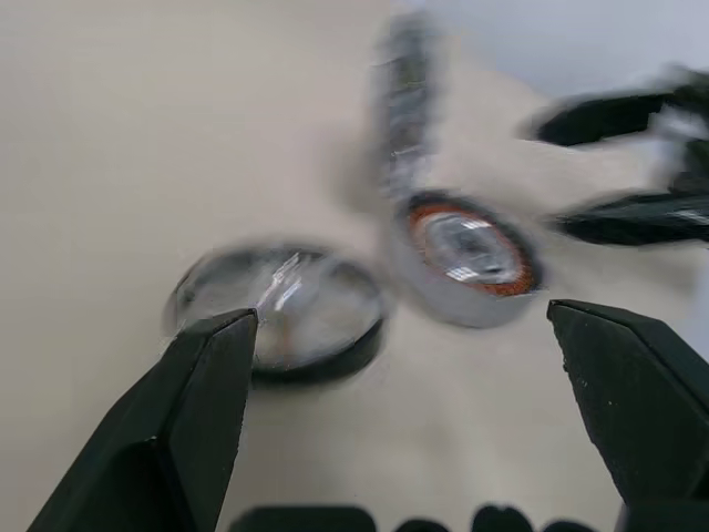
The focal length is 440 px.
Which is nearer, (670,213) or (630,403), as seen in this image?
(630,403)

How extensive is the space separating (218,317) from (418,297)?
5.68 inches

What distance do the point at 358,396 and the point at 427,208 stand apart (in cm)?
11.6

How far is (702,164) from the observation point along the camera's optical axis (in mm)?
204

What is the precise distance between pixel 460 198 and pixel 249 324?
187 mm

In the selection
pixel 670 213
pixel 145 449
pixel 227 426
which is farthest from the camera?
pixel 670 213

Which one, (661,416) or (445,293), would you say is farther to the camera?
(445,293)

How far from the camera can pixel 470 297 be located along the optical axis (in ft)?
0.68

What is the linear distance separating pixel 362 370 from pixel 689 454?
12.6 cm

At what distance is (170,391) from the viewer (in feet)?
0.21

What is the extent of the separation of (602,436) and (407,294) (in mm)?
145

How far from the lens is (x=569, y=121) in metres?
0.25

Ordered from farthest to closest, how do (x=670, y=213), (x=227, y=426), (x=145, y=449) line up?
(x=670, y=213), (x=227, y=426), (x=145, y=449)

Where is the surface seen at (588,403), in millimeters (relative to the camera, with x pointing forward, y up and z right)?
(88, -27, 47)

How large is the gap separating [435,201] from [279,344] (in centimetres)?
13.3

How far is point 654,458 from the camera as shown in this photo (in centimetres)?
6.9

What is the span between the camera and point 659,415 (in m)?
0.07

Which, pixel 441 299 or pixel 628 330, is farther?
pixel 441 299

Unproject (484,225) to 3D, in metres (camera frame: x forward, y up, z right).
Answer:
(0.250, 0.025, 0.074)

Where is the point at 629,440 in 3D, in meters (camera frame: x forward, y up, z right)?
(0.075, -0.030, 0.048)

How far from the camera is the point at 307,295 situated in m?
0.18

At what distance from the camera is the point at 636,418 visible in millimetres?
73

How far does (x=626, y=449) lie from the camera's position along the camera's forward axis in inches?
2.98
